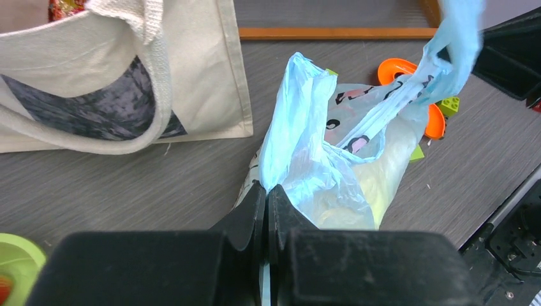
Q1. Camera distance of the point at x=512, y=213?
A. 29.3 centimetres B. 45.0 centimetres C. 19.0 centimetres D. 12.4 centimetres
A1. B. 45.0 centimetres

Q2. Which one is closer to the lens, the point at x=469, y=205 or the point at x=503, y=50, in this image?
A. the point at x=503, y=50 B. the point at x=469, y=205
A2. A. the point at x=503, y=50

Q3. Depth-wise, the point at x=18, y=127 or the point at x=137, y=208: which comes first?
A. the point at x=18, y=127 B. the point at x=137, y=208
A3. A. the point at x=18, y=127

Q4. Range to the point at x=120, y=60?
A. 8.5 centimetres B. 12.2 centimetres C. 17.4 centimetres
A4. C. 17.4 centimetres

